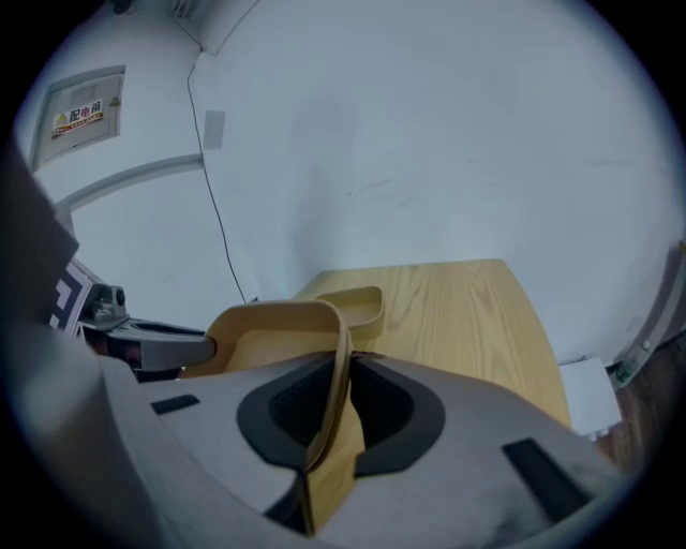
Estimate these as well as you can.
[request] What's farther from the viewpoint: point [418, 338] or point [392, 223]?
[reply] Point [392, 223]
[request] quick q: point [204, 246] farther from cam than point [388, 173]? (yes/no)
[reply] Yes
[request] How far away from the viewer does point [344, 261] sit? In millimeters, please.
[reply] 581mm
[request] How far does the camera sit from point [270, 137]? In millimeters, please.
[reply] 466mm
